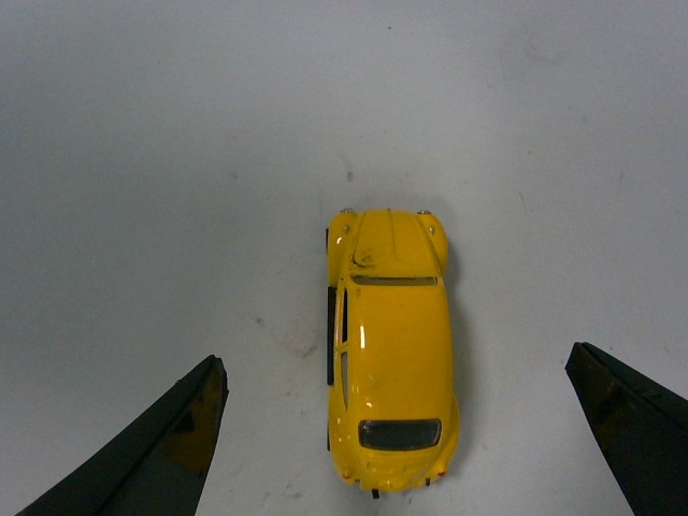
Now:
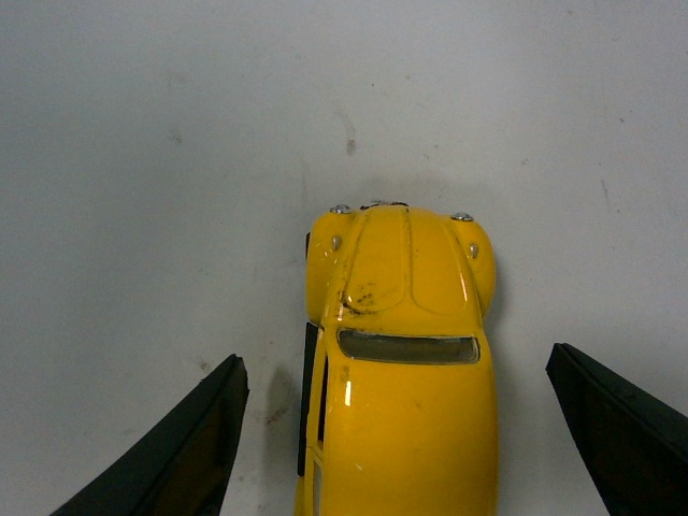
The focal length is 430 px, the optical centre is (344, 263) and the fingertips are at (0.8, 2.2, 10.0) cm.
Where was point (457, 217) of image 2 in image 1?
[421, 212]
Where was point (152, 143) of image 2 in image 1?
[217, 180]
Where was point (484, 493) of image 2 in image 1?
[443, 357]
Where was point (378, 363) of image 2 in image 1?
[376, 286]
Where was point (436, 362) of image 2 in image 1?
[411, 285]
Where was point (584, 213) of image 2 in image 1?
[508, 212]
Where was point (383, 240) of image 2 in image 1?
[375, 225]
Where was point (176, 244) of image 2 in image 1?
[237, 244]
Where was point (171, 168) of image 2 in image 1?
[231, 195]
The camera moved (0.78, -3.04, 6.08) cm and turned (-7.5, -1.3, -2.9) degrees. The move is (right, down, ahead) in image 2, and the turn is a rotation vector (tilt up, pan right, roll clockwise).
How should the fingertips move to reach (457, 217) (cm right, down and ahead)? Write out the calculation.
Match in image 1: (421, 212)
Lens distortion: small
Without the rotation = (421, 212) rotated by (7.5, 1.3, 2.9) degrees = (437, 158)
Disparity in y = 158 - 217 = -59 px
Pixels from centre = 158 - 263 = -105 px
Depth = (focal length * move down - pixels from centre * move ahead) / disparity = (430 * (-3.04) - (-105) * 6.08) / (-59) = (-1307.2 - (-638.4)) / (-59) = -668.8 / (-59) = 11.3 cm
Right of the camera = (x - centre x) * depth / focal length = (457 - 344) * 11.3 / 430 = 3.0 cm
Down from the camera = (y - centre y) * depth / focal length = (217 - 263) * 11.3 / 430 = -1.2 cm
Offset = (right, down, depth) - fingertips = (3.0, -1.2, 11.3) - (0.8, 2.2, 10.0) = (2.2, -3.4, 1.3) cm
Between the fingers? no
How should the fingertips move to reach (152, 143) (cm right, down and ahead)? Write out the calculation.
Match in image 1: (217, 180)
Lens distortion: small
Without the rotation = (217, 180) rotated by (7.5, 1.3, 2.9) degrees = (229, 114)
Disparity in x = 229 - 152 = 77 px
Pixels from centre = 229 - 344 = -115 px
Depth = (focal length * move right - pixels from centre * move ahead) / disparity = (430 * 0.78 - (-115) * 6.08) / 77 = (335.4 - (-699.2)) / 77 = 1034.6 / 77 = 13.4 cm
Right of the camera = (x - centre x) * depth / focal length = (152 - 344) * 13.4 / 430 = -6.0 cm
Down from the camera = (y - centre y) * depth / focal length = (143 - 263) * 13.4 / 430 = -3.7 cm
Offset = (right, down, depth) - fingertips = (-6.0, -3.7, 13.4) - (0.8, 2.2, 10.0) = (-6.8, -5.9, 3.4) cm
Between the fingers? no
